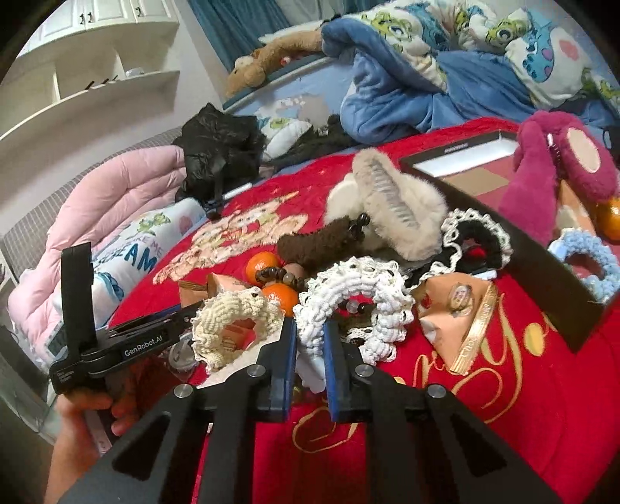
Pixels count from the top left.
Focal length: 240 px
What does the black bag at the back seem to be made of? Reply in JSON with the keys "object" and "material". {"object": "black bag", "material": "plastic"}
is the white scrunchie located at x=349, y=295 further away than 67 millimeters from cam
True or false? true
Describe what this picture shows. A hand-held gripper is pointed at a pile of scrunchies, orange fruit, wrapped snacks and fuzzy items on a red cloth with gold designs, with an open box, soft toys and bedding around them.
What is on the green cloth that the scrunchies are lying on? The cloth is red, not green, and it has gold designs on it.
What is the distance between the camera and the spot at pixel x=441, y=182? 189 millimeters
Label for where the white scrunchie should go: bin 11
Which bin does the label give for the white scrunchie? The label says the white scrunchie goes in bin 11.
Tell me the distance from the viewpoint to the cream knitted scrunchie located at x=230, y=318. 134 millimeters
